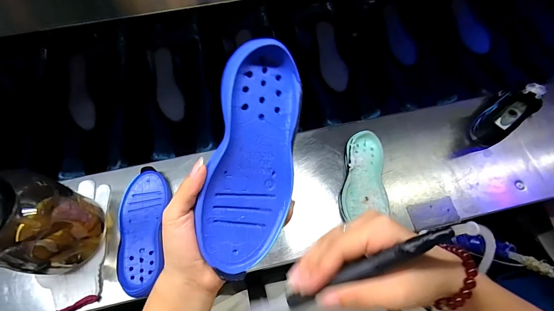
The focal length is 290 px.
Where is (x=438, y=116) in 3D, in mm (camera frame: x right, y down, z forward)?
(336, -81, 599)

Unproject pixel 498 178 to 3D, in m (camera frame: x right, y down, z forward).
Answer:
(0.432, 0.045, 0.563)

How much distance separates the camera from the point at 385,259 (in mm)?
197

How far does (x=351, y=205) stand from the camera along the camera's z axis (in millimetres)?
510

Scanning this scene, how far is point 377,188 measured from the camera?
515mm

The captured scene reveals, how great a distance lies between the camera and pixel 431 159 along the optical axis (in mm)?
577

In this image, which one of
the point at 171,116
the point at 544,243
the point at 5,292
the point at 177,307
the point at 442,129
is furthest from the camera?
the point at 544,243

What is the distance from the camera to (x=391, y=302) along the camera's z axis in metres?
0.195

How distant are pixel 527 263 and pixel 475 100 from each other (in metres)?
0.420

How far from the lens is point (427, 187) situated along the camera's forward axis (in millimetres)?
542

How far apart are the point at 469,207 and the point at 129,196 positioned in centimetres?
61.9

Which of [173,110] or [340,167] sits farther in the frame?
[173,110]

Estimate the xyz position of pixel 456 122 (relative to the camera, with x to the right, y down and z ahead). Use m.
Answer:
(0.390, -0.072, 0.627)

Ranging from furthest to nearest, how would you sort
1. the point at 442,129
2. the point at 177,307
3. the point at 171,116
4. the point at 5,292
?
the point at 171,116 → the point at 442,129 → the point at 5,292 → the point at 177,307

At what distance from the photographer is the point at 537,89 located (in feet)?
1.684

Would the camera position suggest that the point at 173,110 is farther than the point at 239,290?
Yes

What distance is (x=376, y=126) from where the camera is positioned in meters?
0.597

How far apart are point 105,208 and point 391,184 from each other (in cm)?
53.2

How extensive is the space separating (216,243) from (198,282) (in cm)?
3.5

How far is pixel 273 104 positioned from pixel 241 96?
3.1 centimetres

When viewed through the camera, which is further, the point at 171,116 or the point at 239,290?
the point at 171,116

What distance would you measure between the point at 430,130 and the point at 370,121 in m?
0.125

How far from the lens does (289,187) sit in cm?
27.0
